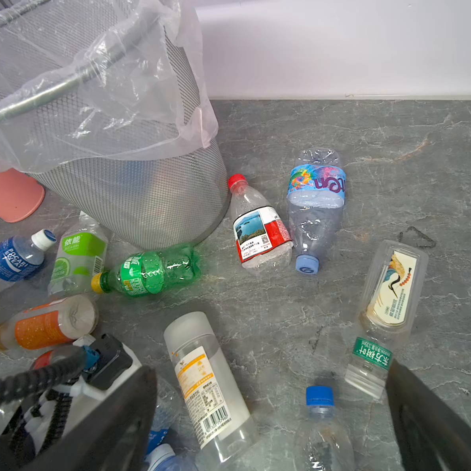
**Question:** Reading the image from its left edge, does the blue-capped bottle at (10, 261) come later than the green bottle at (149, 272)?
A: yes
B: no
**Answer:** B

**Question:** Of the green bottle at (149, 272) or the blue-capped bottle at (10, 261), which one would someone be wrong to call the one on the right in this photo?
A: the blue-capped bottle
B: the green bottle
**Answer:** A

